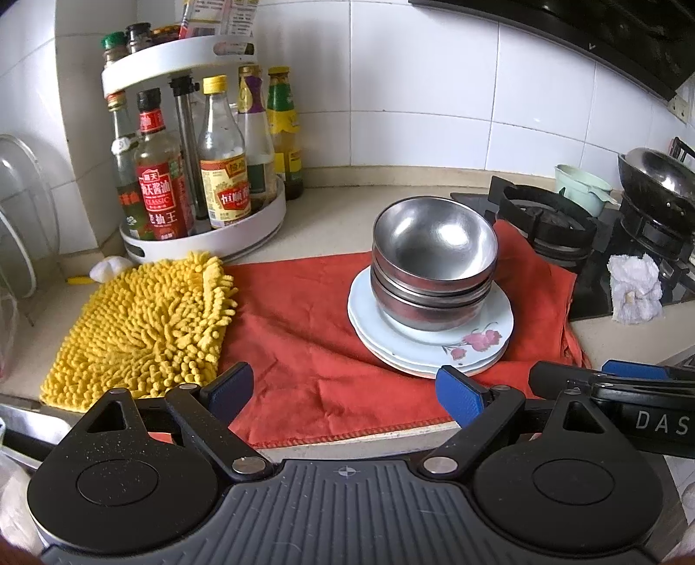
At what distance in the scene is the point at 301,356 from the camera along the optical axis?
0.290m

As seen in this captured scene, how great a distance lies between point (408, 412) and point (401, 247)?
0.142 metres

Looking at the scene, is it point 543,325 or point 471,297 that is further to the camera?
point 543,325

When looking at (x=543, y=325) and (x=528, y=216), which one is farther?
(x=528, y=216)

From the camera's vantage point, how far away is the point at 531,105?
543 mm

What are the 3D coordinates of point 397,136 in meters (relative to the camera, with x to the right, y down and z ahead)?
(0.099, -0.317, 0.598)

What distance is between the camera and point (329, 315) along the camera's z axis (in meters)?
0.336

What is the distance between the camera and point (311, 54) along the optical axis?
1.600 ft

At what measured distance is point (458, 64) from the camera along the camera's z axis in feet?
1.643

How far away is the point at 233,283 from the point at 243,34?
0.374 meters

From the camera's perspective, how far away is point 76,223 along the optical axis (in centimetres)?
36.9

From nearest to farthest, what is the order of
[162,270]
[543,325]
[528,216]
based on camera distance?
[543,325] < [162,270] < [528,216]

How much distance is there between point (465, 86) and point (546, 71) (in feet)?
0.701

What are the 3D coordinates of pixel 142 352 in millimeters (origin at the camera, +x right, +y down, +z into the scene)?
(-207, 59, 278)

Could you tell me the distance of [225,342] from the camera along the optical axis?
1.004 ft

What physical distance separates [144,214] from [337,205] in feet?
1.021

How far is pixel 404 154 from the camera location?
2.034ft

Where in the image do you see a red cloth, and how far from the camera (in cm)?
[303,330], 32.1 cm
